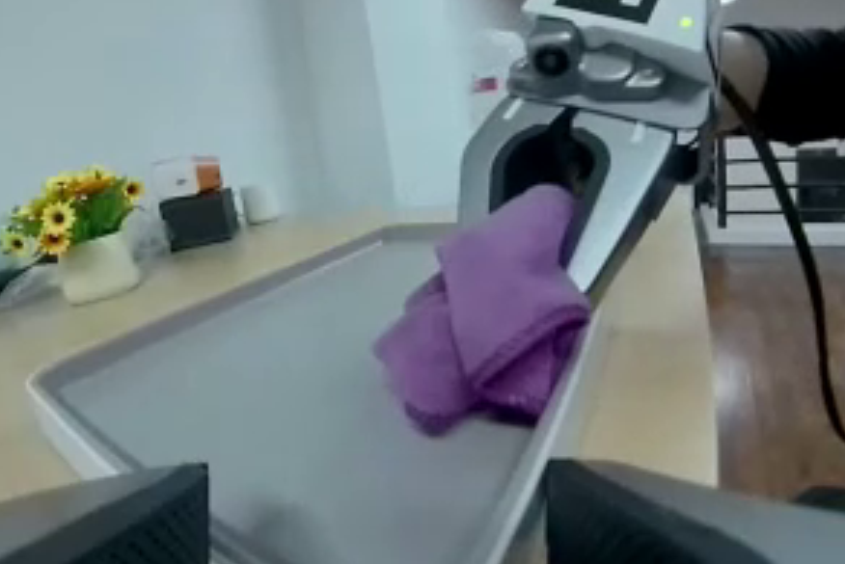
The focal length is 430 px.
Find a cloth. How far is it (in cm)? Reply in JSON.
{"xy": [487, 339], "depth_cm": 13.2}
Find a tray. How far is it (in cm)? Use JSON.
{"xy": [371, 548], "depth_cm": 10.6}
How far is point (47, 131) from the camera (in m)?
0.745
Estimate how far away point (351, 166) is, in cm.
133.9
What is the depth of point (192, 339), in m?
0.278
